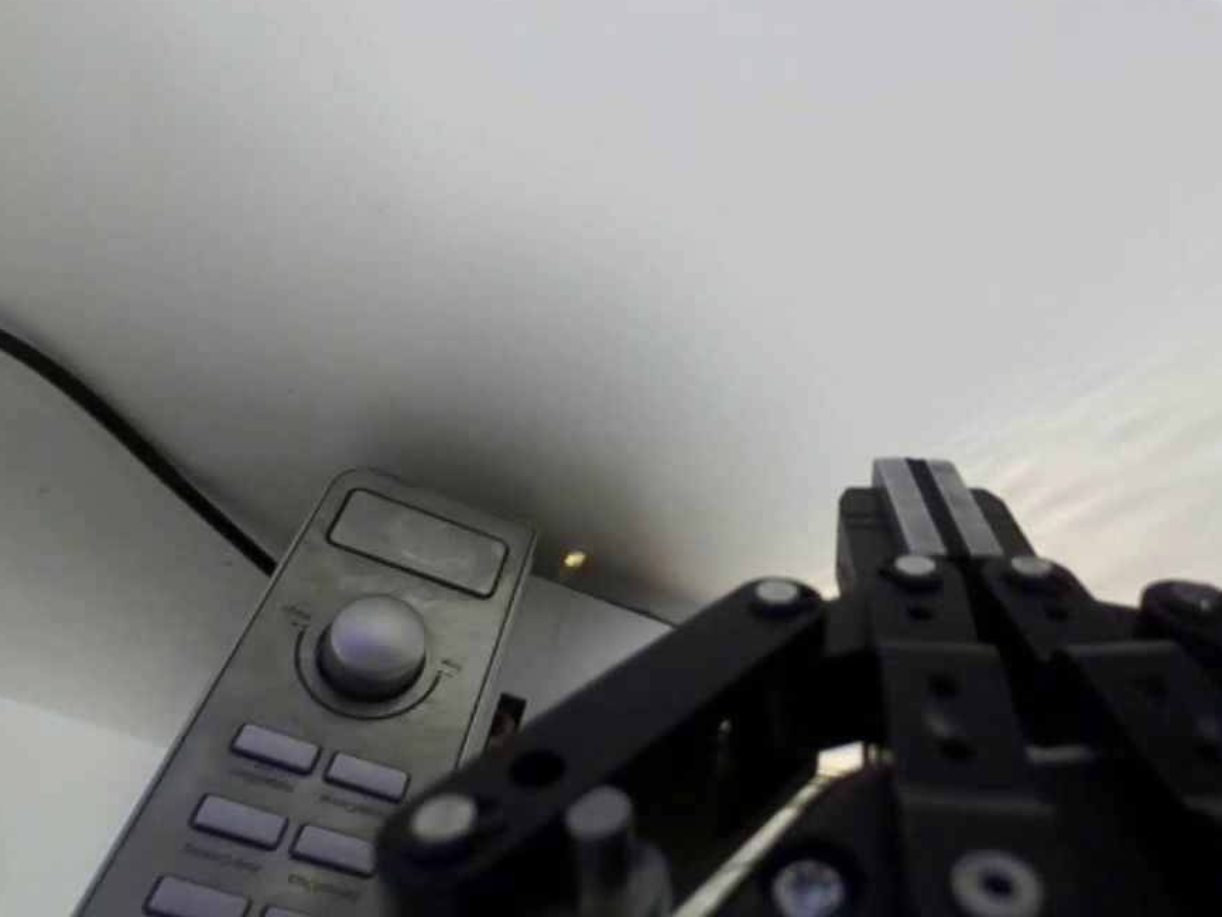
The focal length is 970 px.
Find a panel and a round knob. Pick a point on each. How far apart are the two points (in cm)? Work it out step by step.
Panel: pixel (259, 690), depth ≈ 29.0 cm
Round knob: pixel (375, 647), depth ≈ 30.2 cm
Gap across the image ≈ 3.2 cm
Depth gap = 30.2 - 29.0 = 1.2 cm
Total distance = sqrt(gap across the image^2 + depth gap^2) = sqrt(3.2^2 + 1.2^2) = 3.4 cm
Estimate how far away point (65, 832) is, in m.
0.509
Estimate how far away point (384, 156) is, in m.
0.296
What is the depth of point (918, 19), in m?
0.254
